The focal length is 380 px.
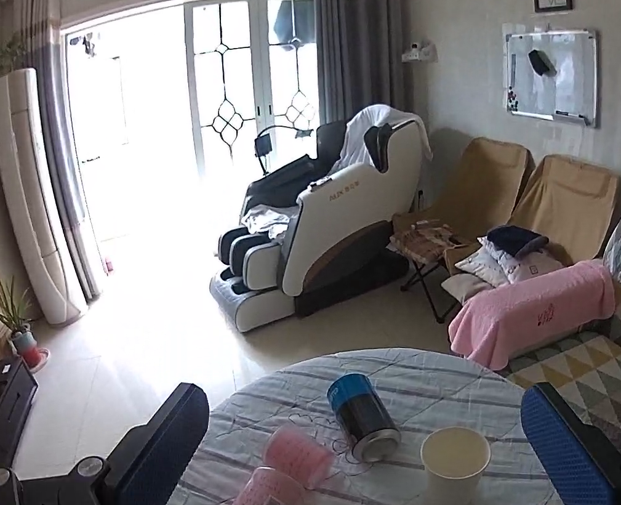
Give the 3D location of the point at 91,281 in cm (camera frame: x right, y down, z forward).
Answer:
(-169.7, 19.4, 256.6)

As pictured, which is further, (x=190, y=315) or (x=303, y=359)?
(x=190, y=315)

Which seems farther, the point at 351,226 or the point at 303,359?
the point at 351,226

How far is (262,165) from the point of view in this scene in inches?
91.51

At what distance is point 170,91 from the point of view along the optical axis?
9.023ft

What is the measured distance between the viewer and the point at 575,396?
81.4 centimetres

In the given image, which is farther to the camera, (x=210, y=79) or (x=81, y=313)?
(x=210, y=79)

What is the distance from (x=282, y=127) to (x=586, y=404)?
222.9 cm

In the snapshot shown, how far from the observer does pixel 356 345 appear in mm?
1816

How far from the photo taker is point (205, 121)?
2714 millimetres

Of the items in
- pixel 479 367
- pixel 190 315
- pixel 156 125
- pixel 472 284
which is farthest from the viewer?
pixel 156 125

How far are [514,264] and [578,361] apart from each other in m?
0.50

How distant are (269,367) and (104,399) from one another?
0.86m

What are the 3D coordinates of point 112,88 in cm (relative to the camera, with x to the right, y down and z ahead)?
(-169.9, -137.0, 266.4)

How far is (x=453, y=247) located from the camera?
5.708 ft

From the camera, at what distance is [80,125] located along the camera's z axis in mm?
2692

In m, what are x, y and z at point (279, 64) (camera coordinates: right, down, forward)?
(-0.278, -1.467, 2.722)

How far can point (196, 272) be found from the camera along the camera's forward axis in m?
2.78

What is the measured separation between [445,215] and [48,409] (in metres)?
2.49

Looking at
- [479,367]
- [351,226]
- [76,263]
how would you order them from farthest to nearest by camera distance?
[76,263], [351,226], [479,367]

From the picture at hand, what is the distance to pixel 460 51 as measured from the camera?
2006 millimetres

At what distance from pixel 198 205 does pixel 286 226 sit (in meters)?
1.22

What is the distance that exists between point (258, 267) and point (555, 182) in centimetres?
149.6
